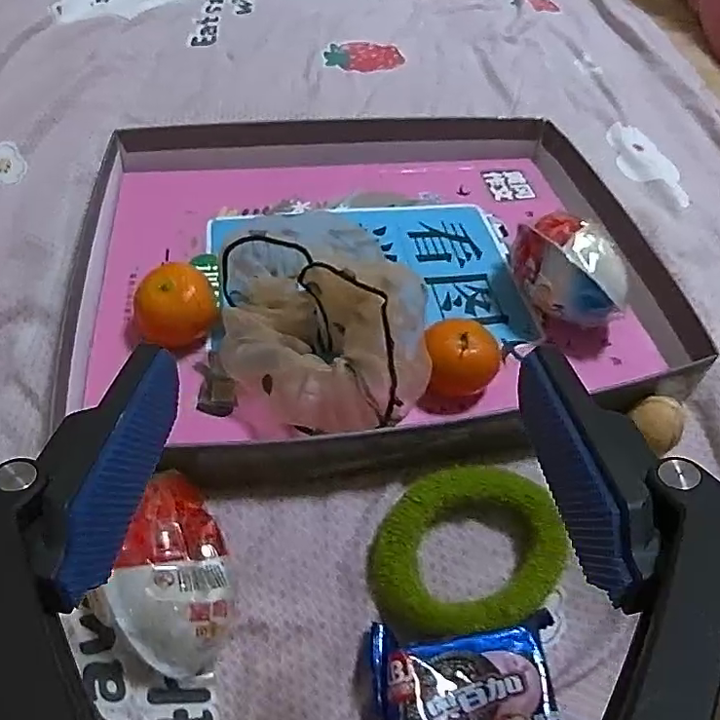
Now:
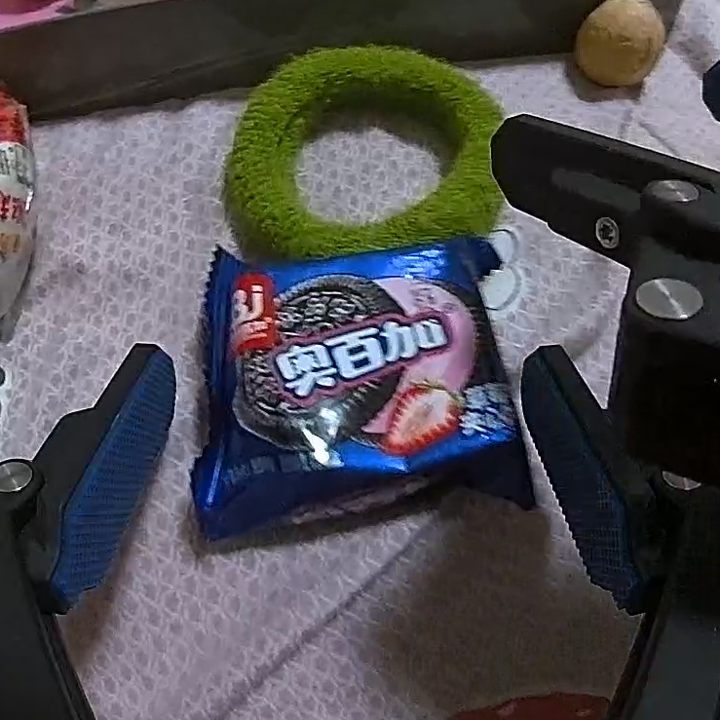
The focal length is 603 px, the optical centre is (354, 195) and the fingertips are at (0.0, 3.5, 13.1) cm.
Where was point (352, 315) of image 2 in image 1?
[468, 674]
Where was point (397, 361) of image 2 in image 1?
[495, 701]
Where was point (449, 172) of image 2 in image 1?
[523, 563]
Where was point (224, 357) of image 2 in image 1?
[388, 699]
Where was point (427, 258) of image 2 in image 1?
[512, 635]
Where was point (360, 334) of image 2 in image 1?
[472, 686]
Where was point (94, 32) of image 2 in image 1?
[266, 451]
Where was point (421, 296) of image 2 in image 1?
[509, 661]
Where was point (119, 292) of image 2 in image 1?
[292, 639]
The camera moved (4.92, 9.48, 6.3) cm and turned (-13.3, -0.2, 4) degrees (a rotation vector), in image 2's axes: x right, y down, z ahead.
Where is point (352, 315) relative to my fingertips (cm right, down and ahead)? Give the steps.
In image 1: (468, 674)
Lens distortion: too large to triangulate
Depth ≈ 12.2 cm
Right of the camera = (x - centre x) · depth / focal length = (352 - 354) · 12.2 / 603 = 0.0 cm
Down from the camera = (y - centre y) · depth / focal length = (315 - 195) · 12.2 / 603 = 2.4 cm
Offset = (right, down, depth) - fingertips = (0.0, 2.4, 12.2) - (0.0, 3.5, 13.1) = (0.0, -1.1, -0.9) cm
Between the fingers? maybe
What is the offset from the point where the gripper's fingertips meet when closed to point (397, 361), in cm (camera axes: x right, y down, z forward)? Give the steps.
In image 1: (495, 701)
Lens distortion: too large to triangulate
Depth ≈ 11.4 cm
Right of the camera = (x - centre x) · depth / focal length = (397 - 354) · 11.4 / 603 = 0.8 cm
Down from the camera = (y - centre y) · depth / focal length = (361 - 195) · 11.4 / 603 = 3.1 cm
Offset = (right, down, depth) - fingertips = (0.8, 3.1, 11.4) - (0.0, 3.5, 13.1) = (0.8, -0.4, -1.7) cm
Between the fingers? yes
